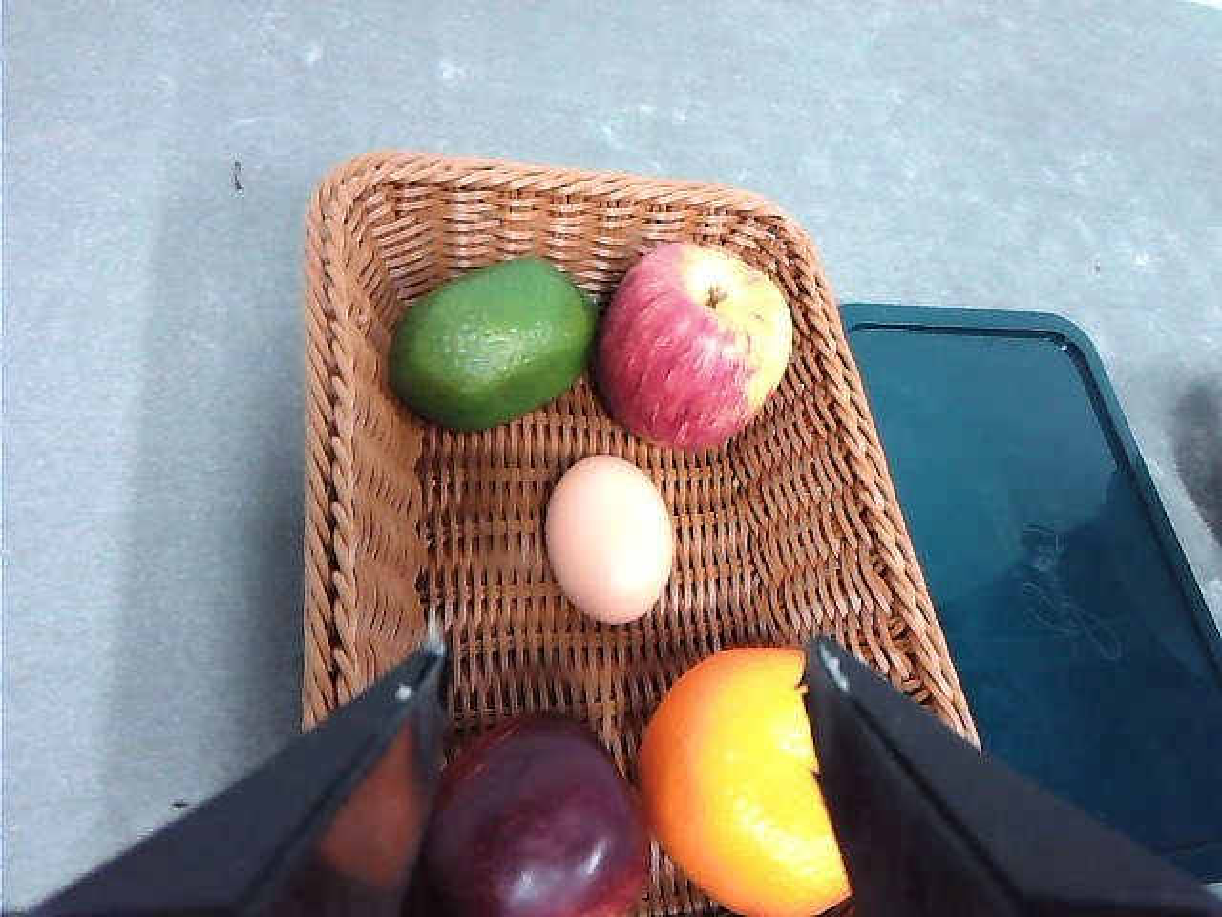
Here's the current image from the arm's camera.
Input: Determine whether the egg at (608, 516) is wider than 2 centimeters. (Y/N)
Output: Y
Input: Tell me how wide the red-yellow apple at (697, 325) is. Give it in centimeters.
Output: approximately 6.7 centimeters
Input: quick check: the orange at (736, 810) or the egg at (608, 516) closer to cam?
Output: the orange
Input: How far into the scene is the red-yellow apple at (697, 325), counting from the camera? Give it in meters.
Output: approximately 0.301 meters
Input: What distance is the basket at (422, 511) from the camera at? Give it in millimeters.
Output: approximately 313 millimeters
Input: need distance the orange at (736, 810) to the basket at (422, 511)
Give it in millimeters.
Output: approximately 150 millimeters
